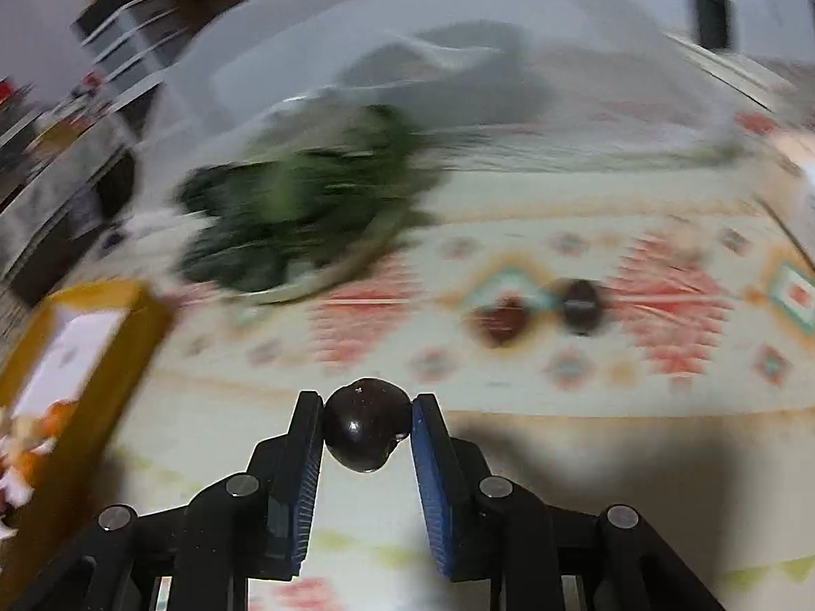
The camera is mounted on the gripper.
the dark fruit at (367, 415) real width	2.3 cm
